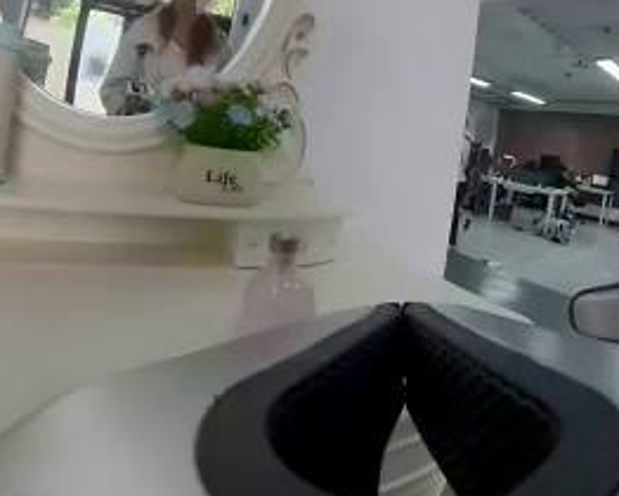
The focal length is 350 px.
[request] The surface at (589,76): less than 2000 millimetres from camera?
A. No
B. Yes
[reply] A
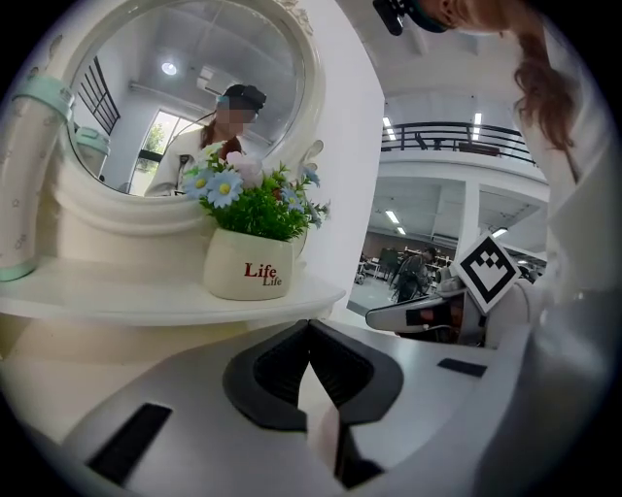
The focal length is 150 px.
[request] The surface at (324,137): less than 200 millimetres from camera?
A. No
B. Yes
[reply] A
